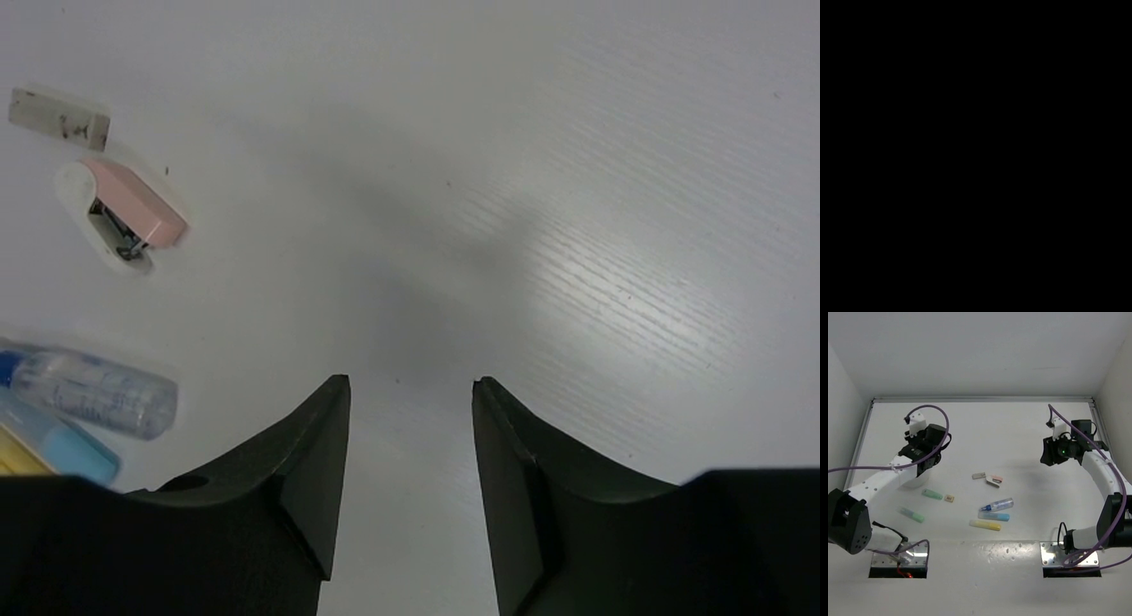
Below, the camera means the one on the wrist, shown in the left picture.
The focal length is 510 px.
- the pink eraser located at (129, 222) forward separation from the jaw tips along the gripper's axis: 13 cm
- the grey eraser located at (58, 118) forward separation from the jaw tips along the gripper's axis: 19 cm
- required lateral move for the pink eraser located at (129, 222): left
- left/right shift for the grey eraser located at (58, 118): left 20 cm
